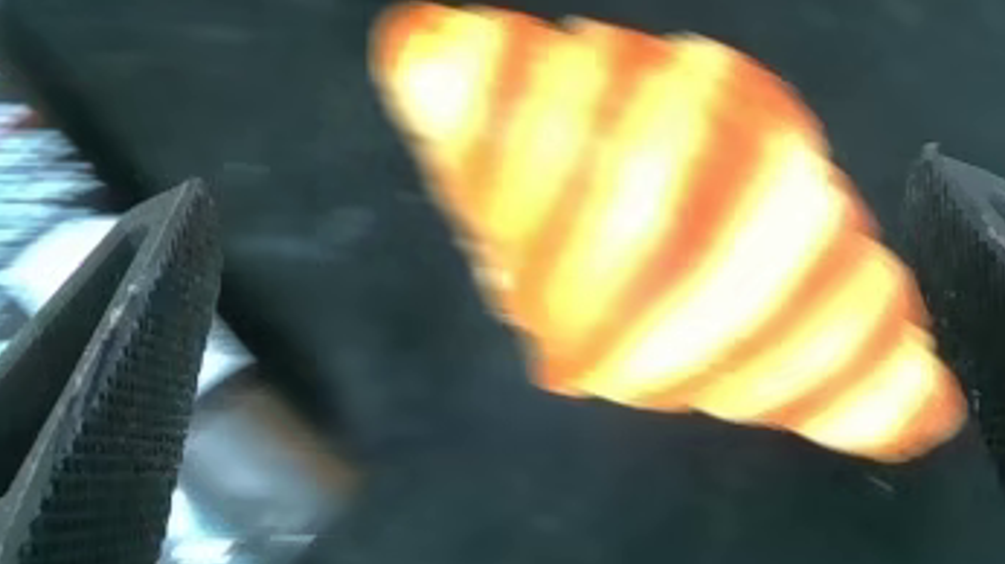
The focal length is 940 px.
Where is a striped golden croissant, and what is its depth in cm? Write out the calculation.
Pixel: (692, 277)
Endpoints: (510, 322), (820, 132)
Span in the image = sqrt((820 - 510)^2 + (322 - 132)^2) = 364 px
Actual span ≈ 7.7 cm
Depth = focal length * actual span / span in the image = 940 * 7.7 / 364 = 19.9 cm
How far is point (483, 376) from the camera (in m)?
0.21
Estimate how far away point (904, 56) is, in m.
0.25
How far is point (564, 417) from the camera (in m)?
0.22
